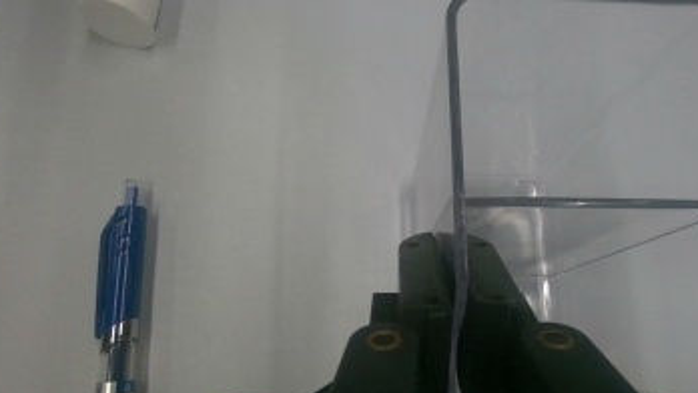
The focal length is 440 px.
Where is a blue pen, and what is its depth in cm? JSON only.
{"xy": [121, 239], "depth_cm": 16.4}
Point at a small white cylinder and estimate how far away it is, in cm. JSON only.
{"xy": [131, 27], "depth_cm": 17.9}
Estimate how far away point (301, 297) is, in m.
0.175
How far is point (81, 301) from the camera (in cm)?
16.5
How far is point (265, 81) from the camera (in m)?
0.196
